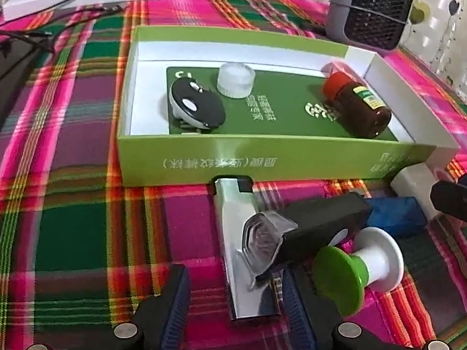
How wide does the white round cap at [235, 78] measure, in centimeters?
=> 2.7 centimeters
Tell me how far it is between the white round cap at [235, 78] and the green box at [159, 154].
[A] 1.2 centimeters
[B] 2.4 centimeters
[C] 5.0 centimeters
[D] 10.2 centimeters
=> D
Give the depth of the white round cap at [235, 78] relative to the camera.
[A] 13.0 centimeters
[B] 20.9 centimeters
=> B
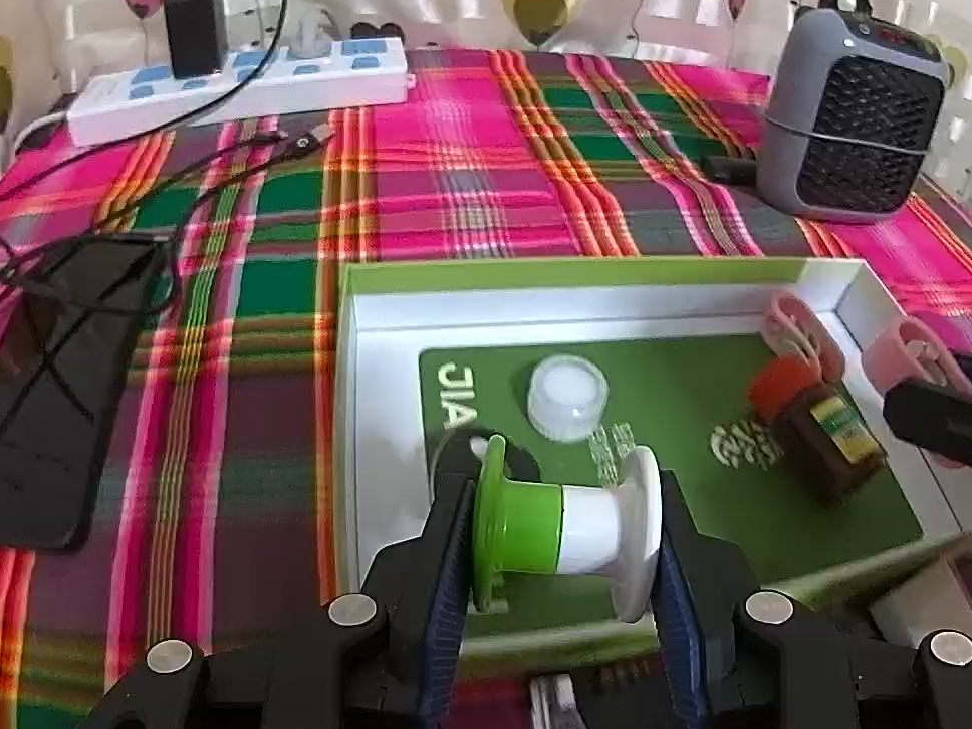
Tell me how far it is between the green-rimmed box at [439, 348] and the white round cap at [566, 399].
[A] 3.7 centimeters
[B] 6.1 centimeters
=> B
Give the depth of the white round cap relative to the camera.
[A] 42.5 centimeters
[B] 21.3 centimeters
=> B
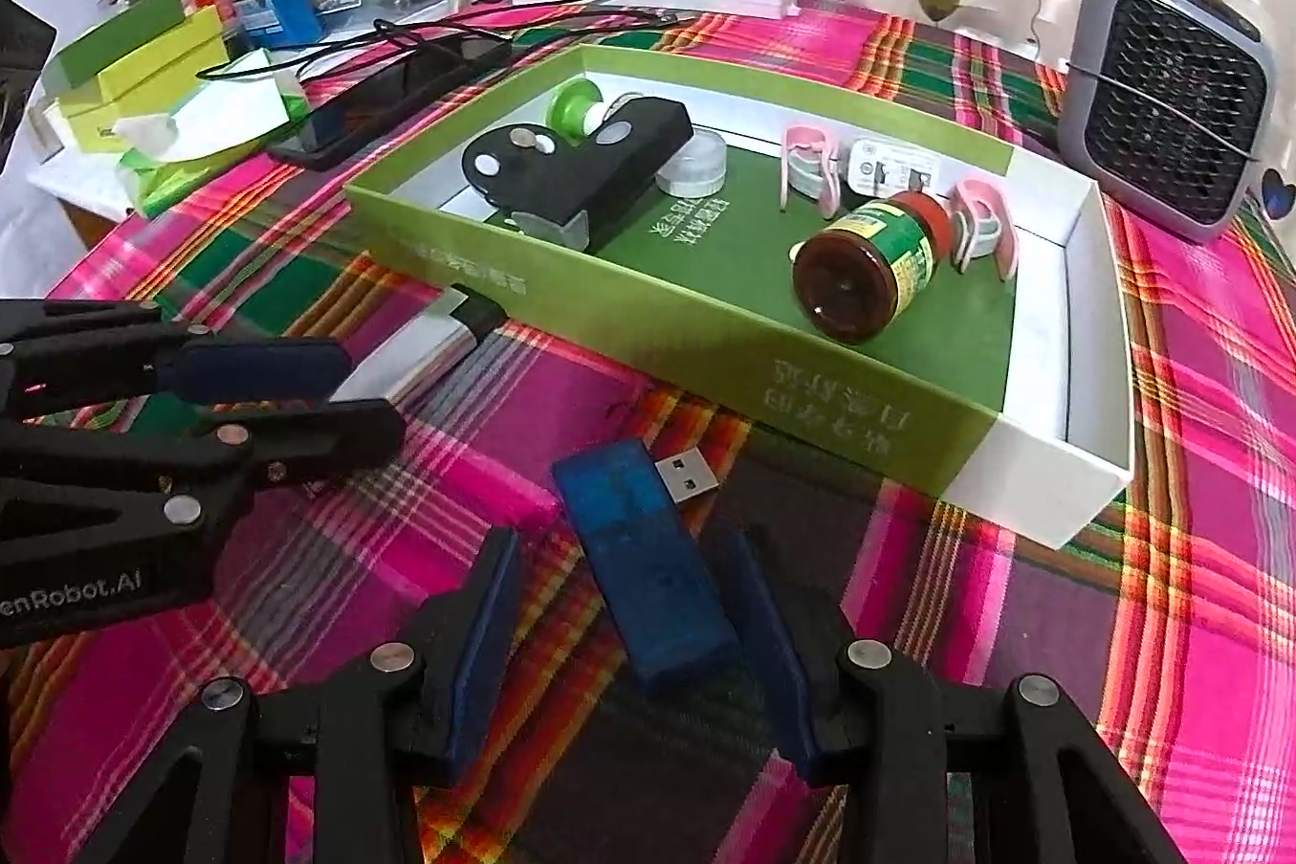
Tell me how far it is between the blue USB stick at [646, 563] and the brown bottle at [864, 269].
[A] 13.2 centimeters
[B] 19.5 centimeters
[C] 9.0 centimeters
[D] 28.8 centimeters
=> C
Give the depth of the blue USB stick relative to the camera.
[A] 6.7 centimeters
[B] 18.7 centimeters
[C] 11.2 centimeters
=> C
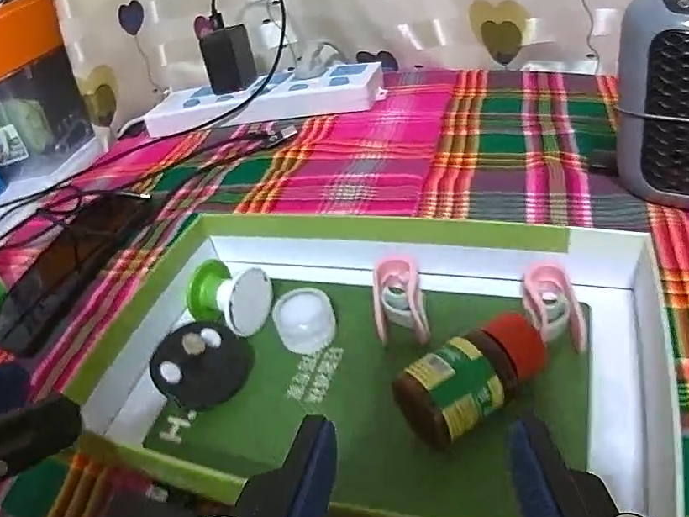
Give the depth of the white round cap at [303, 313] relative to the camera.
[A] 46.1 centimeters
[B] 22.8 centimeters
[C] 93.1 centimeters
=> B
